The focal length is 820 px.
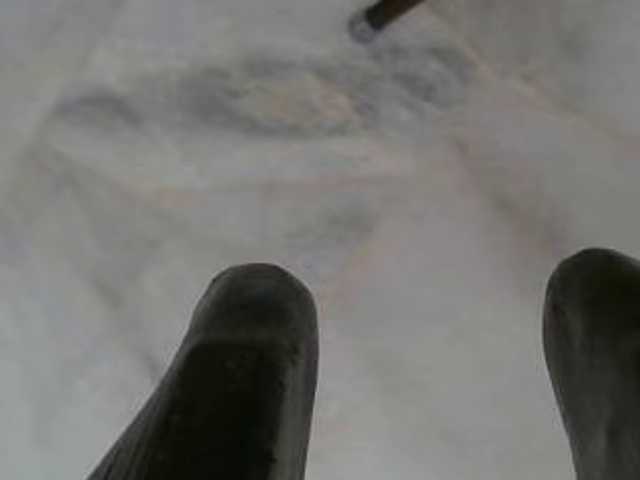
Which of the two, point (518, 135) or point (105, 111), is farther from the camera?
point (105, 111)

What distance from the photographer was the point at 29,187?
0.805m

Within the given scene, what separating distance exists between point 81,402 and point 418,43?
0.432 meters

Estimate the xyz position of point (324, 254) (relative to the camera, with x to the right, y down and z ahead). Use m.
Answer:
(0.004, 0.013, 0.718)

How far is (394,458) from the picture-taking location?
68.0 cm

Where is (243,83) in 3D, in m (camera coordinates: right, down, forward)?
(-0.067, -0.140, 0.766)

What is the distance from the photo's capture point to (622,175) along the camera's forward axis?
673 millimetres

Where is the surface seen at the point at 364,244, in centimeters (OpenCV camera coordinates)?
(3.8, 0.4, 71.1)

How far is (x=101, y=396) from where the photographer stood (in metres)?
0.748

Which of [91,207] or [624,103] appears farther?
[91,207]

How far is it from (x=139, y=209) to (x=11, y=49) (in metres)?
0.222

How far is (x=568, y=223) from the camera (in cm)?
67.6

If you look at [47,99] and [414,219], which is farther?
[47,99]

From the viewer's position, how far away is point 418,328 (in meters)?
0.691

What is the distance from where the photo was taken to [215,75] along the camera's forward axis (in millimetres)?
775

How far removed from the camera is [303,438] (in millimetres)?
76

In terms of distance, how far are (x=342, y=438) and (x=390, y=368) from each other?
70 millimetres

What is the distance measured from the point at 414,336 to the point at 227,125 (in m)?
0.252

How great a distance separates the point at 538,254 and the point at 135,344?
1.169ft

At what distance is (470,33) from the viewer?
0.723 m

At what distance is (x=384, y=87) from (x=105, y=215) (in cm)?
27.7
